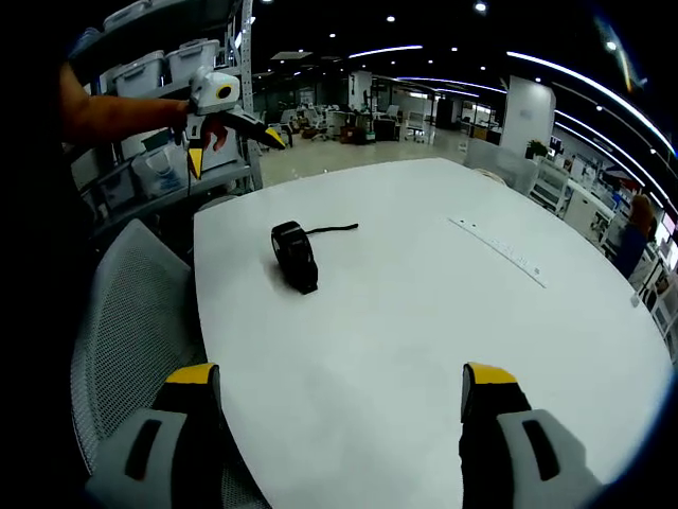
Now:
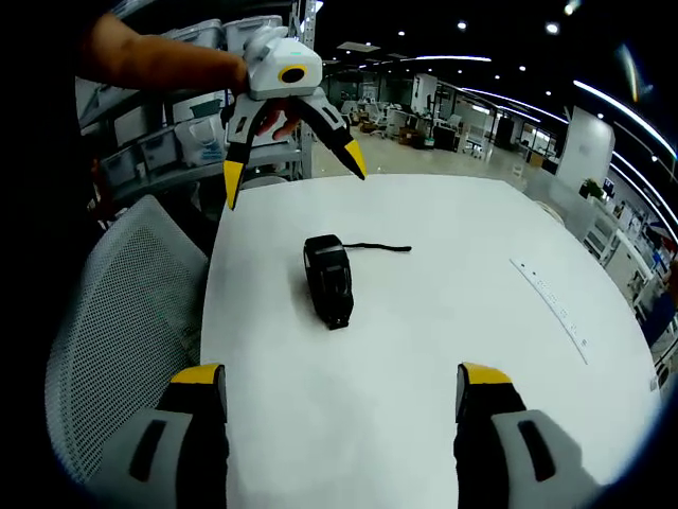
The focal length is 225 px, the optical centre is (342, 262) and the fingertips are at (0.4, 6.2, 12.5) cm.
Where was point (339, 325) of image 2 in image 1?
[310, 290]
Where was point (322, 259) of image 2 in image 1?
[287, 238]
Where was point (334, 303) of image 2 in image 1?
[301, 270]
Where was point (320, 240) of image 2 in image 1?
[283, 226]
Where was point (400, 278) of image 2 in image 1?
[354, 249]
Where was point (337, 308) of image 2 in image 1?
[305, 274]
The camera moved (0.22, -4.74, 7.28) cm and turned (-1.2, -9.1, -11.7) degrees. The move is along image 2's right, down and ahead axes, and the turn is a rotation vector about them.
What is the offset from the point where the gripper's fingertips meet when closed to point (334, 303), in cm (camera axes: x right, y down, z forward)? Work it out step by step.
In image 1: (301, 270)
Lens distortion: small
Without the rotation = (301, 270) rotated by (1.2, 9.1, 11.7) degrees = (337, 260)
Shift in y = 260 - 303 = -43 px
Pixels from centre = 260 - 262 = -2 px
Depth = (focal length * move down - pixels from centre * move ahead) / shift = (225 * (-4.74) - (-2) * 7.28) / (-43) = (-1066.5 - (-14.56)) / (-43) = -1051.94 / (-43) = 24.5 cm
Right of the camera = (x - centre x) * depth / focal length = (334 - 342) * 24.5 / 225 = -0.9 cm
Down from the camera = (y - centre y) * depth / focal length = (303 - 262) * 24.5 / 225 = 4.5 cm
Offset = (right, down, depth) - fingertips = (-0.9, 4.5, 24.5) - (0.4, 6.2, 12.5) = (-1.3, -1.7, 12.0) cm
Would the fingertips close on that exact spot? no
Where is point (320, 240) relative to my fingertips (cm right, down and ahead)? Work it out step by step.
In image 1: (283, 226)
Lens distortion: too large to triangulate
Depth by eye: about 26.7 cm
Right of the camera = (x - centre x) * depth / focal length = (320 - 342) * 26.7 / 225 = -2.6 cm
Down from the camera = (y - centre y) * depth / focal length = (240 - 262) * 26.7 / 225 = -2.6 cm
Offset = (right, down, depth) - fingertips = (-2.6, -2.6, 26.7) - (0.4, 6.2, 12.5) = (-3.0, -8.8, 14.2) cm
Would the fingertips close on that exact spot? no
